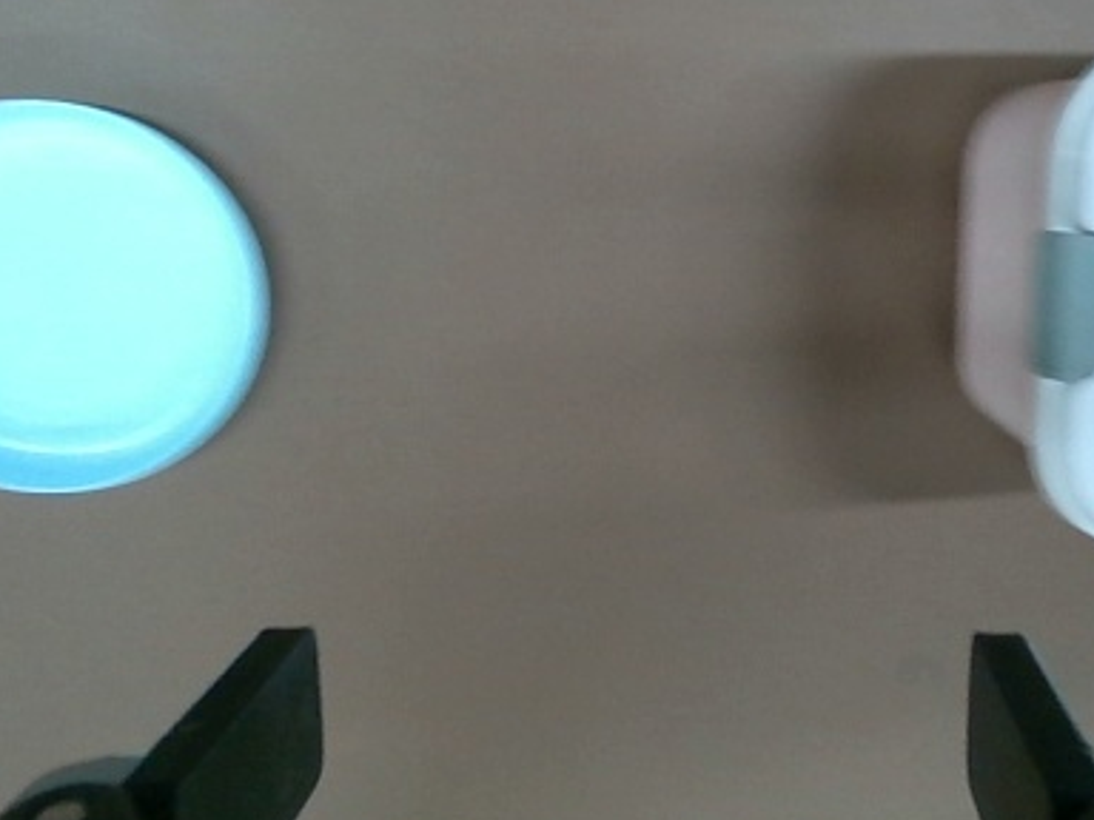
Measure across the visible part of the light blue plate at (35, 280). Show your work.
True size ≈ 18.5 cm
Edge pixels: (38, 101), (38, 491)
Size in the image = 491 - 101 = 390 px
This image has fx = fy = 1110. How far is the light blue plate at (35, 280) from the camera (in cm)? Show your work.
Depth = focal length · true size / size in the image = 1110 · 18.5 / 390 = 52.7 cm
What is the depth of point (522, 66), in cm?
55.9
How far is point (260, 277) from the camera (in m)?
0.539
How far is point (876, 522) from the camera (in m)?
0.648
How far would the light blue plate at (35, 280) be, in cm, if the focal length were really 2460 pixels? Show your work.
Depth = focal length · true size / size in the image = 2460 · 18.5 / 390 = 116.7 cm
